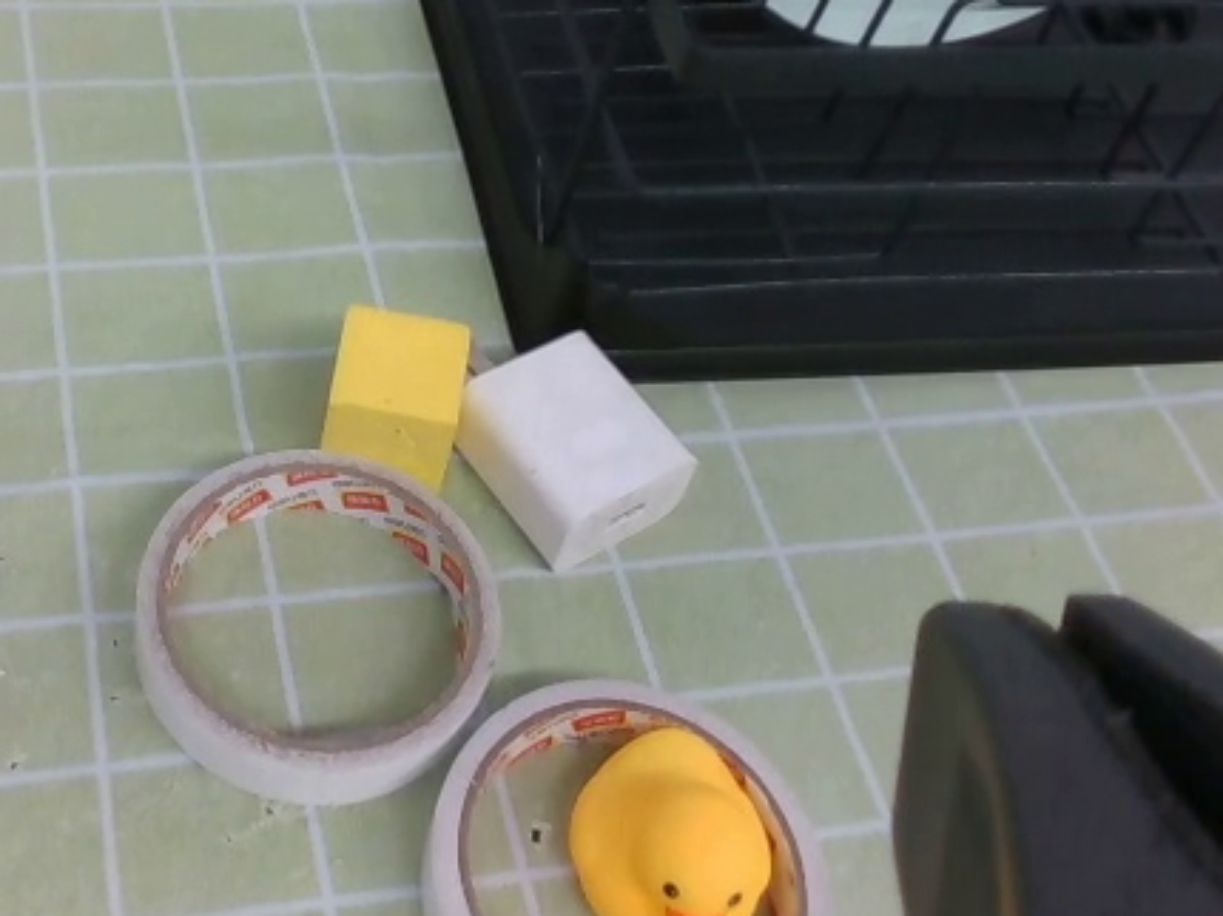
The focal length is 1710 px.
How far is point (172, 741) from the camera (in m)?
0.430
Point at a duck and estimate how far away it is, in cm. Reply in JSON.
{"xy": [672, 851], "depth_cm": 39.2}
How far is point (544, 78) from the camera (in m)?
0.594
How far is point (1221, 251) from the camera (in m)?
0.567
